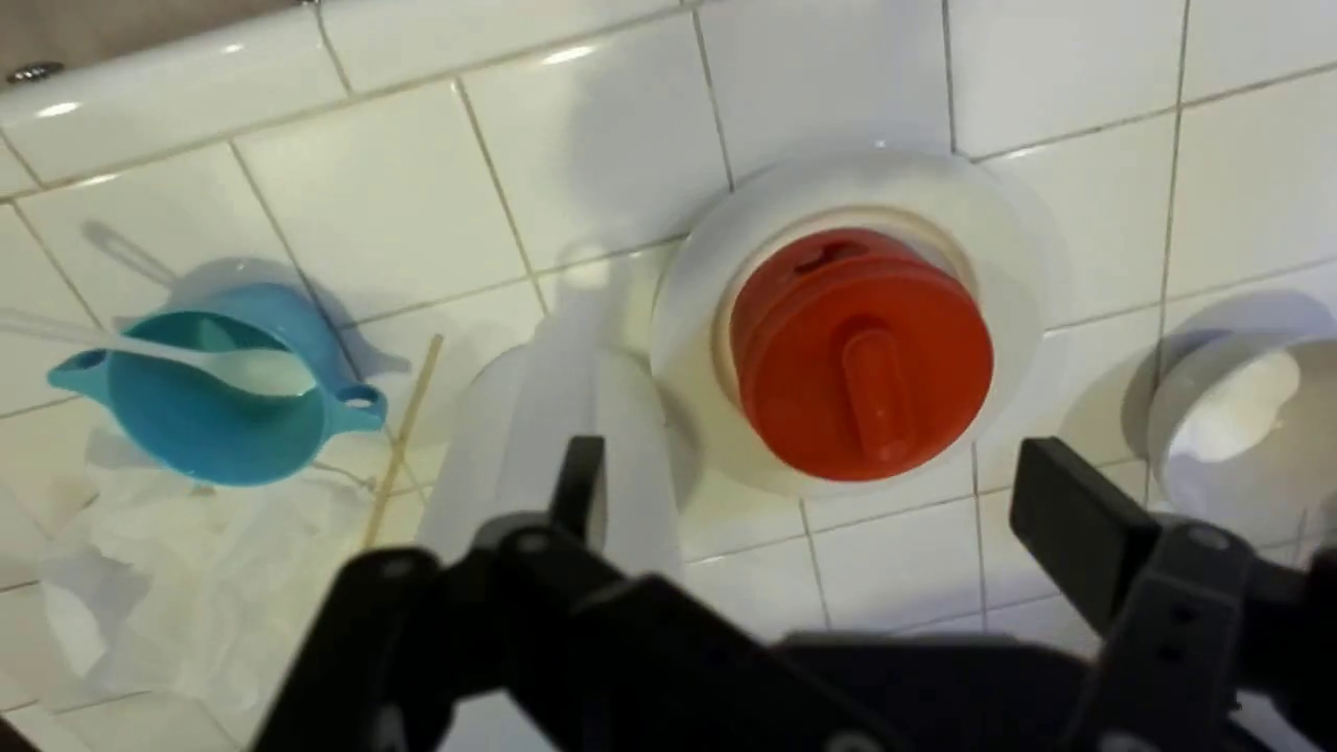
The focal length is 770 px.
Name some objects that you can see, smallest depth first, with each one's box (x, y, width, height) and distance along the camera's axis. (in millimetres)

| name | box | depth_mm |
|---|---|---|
| red plastic container | [729, 229, 264, 252] | 335 |
| white plate | [650, 148, 407, 349] | 381 |
| blue bowl | [48, 284, 338, 202] | 384 |
| white plastic spoon | [0, 308, 315, 89] | 391 |
| white bowl | [1148, 333, 189, 209] | 471 |
| crumpled white plastic bag | [39, 470, 331, 245] | 472 |

